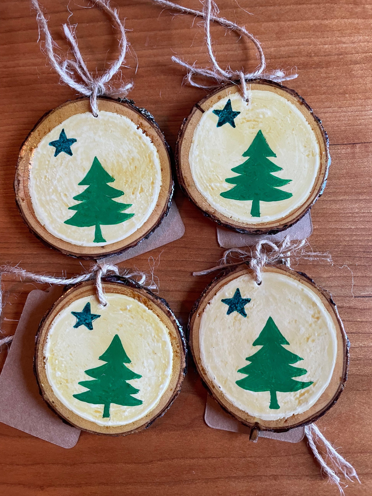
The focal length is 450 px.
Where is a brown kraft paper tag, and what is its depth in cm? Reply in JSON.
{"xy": [236, 426], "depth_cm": 21.6}
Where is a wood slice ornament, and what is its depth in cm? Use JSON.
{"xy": [269, 347], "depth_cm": 20.7}
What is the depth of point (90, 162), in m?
0.211
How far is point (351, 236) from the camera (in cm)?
21.8
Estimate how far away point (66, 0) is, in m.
0.222
